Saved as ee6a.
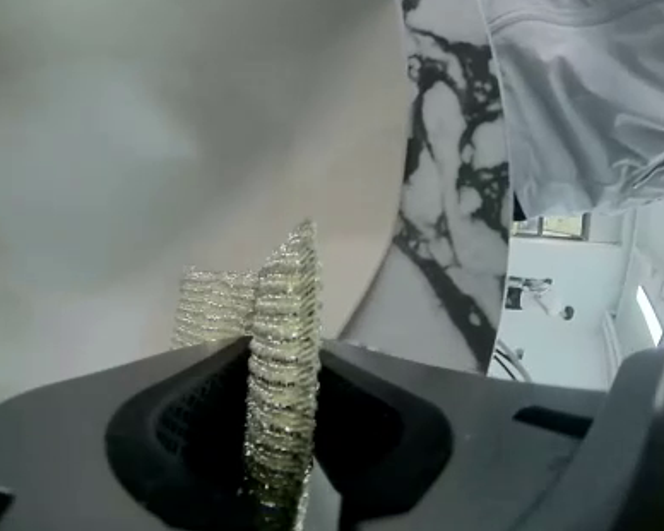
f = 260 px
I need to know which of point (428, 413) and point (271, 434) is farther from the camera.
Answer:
point (271, 434)
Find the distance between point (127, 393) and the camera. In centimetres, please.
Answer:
5.7 cm
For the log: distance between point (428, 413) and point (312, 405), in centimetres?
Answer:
4.2 cm
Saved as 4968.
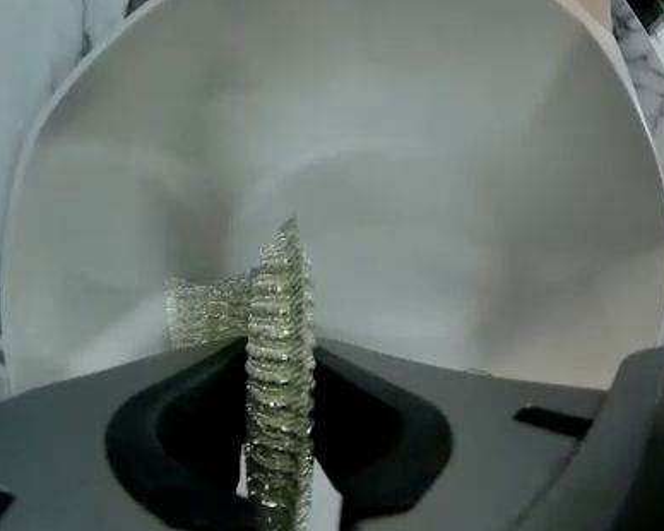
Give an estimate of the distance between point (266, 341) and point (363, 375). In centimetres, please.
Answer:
3.5 cm
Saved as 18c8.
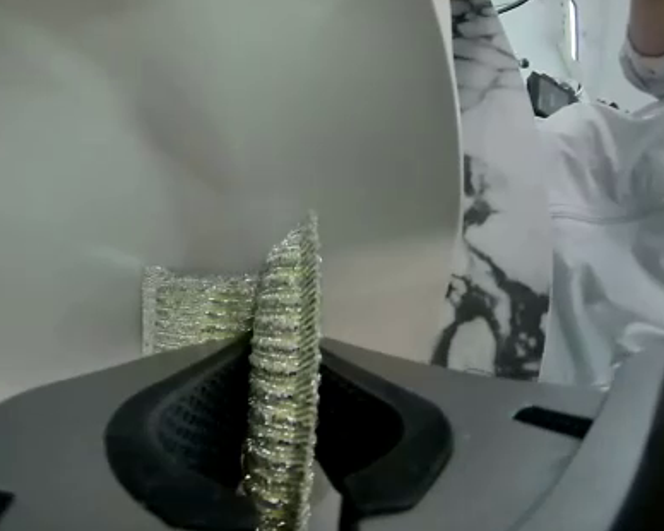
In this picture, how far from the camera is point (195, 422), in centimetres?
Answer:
7.1 cm
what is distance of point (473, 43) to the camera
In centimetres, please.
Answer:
11.1 cm
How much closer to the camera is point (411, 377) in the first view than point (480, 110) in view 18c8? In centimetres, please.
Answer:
2.9 cm
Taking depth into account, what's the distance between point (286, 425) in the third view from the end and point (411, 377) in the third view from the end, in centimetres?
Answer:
4.7 cm
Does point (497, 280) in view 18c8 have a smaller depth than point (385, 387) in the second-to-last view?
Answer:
no
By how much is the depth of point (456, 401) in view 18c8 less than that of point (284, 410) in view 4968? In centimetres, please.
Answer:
2.3 cm
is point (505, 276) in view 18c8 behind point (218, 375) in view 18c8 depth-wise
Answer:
yes
